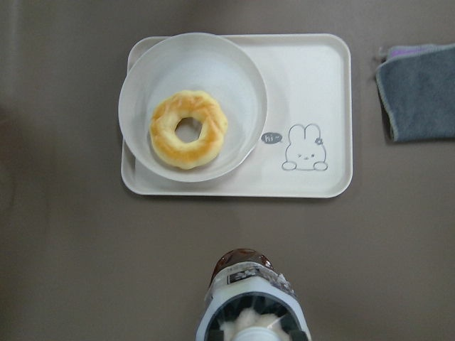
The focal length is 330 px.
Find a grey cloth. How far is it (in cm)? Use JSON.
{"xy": [416, 76], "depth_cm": 43.6}
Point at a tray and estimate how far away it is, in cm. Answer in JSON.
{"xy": [301, 159], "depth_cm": 44.1}
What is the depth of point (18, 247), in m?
0.456
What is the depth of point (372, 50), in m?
0.452
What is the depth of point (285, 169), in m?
0.441
